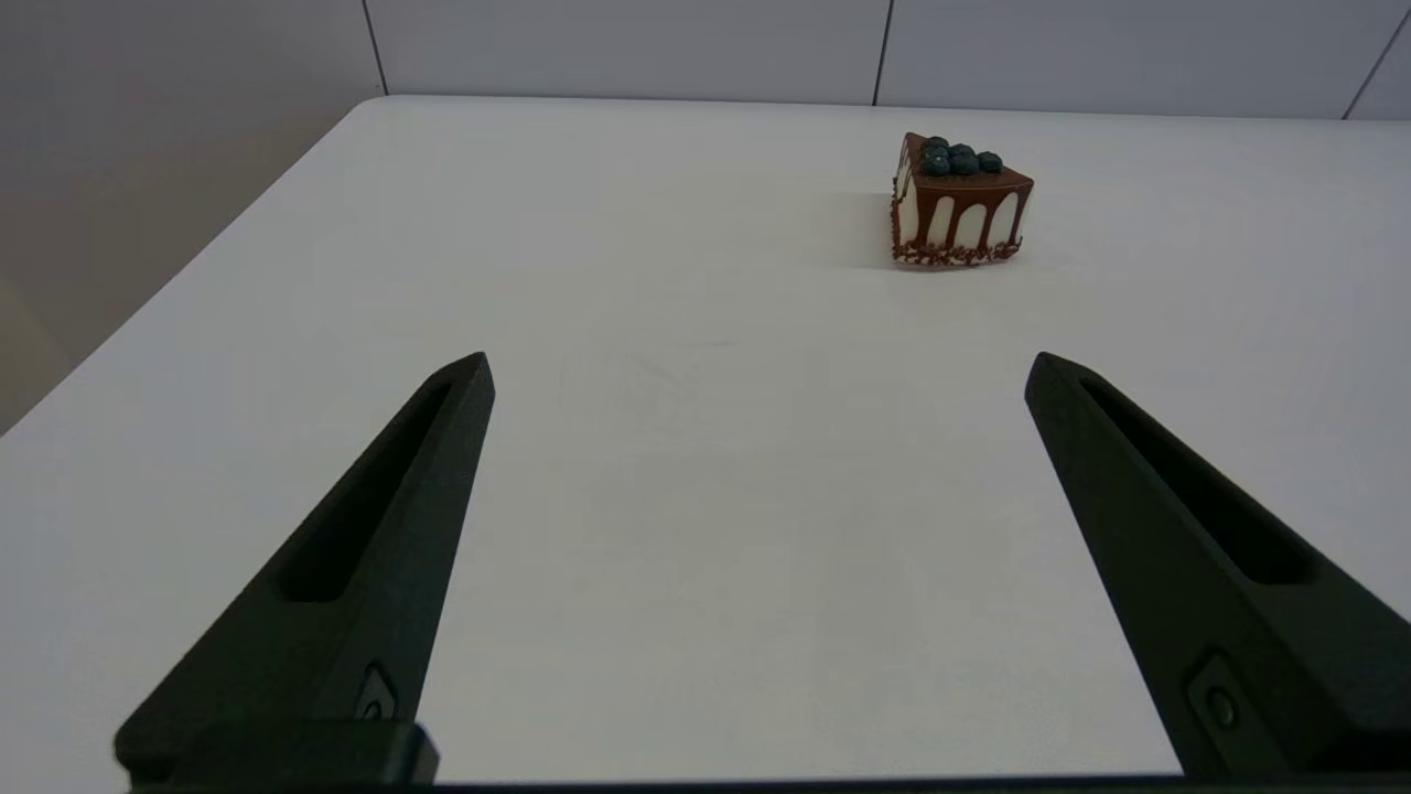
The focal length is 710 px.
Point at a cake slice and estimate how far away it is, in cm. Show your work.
Position in the image: (957, 191)
Edges: (893, 195), (1022, 220)
Span in the image = sqrt((1022 - 893)^2 + (220 - 195)^2) = 131 px
Physical span: about 7.0 cm
Depth = focal length * physical span / span in the image = 710 * 7.0 / 131 = 37.9 cm
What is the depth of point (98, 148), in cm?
58.5
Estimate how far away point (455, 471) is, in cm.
10.1
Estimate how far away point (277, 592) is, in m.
0.07
